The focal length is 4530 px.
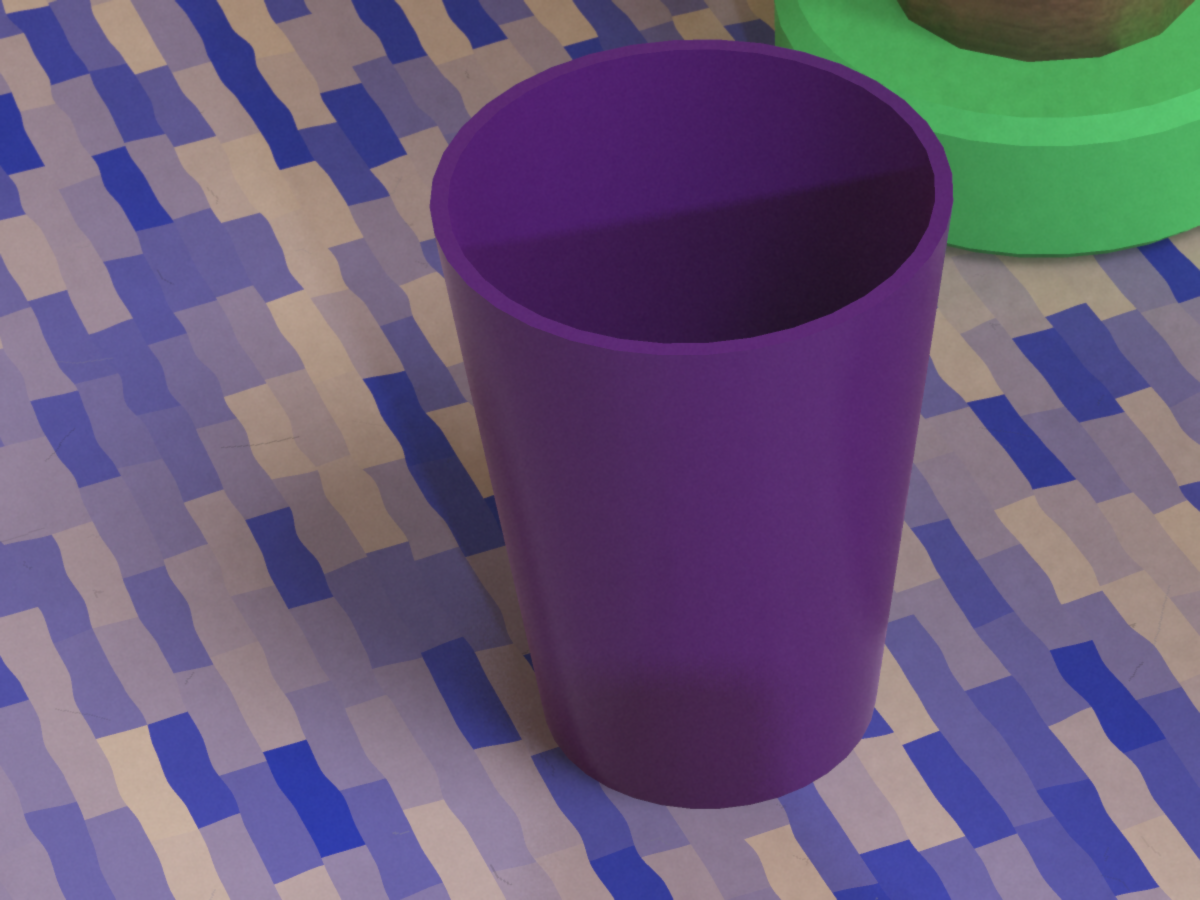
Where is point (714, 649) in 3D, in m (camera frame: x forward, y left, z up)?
(0.771, -0.019, -0.034)

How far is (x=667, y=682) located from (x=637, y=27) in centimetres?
24.7

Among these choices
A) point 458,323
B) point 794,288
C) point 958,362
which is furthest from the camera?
point 958,362

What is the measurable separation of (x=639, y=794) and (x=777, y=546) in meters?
0.070

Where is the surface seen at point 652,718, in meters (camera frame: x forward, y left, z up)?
(0.786, -0.009, -0.047)

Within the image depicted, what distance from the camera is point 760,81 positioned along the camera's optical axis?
784 mm

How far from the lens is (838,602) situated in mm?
774

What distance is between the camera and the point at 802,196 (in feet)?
2.600

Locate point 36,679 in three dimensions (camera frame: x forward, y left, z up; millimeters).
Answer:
(835, 104, -42)

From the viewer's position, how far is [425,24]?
0.991 metres

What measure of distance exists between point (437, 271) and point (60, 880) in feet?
0.594

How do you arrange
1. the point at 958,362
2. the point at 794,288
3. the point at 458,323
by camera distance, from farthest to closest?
the point at 958,362 → the point at 794,288 → the point at 458,323

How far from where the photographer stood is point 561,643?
786 millimetres

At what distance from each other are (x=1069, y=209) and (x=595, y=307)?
0.458 ft

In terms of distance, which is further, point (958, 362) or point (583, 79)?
point (958, 362)

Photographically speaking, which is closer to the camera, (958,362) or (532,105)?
(532,105)

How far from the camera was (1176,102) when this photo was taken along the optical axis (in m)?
0.899

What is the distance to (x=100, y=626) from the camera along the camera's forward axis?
2.774 feet

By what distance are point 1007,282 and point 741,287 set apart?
0.393 feet

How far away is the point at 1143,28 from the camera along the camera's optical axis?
913mm

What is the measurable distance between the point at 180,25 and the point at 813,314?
0.241 m

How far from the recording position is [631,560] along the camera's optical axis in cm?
75.7
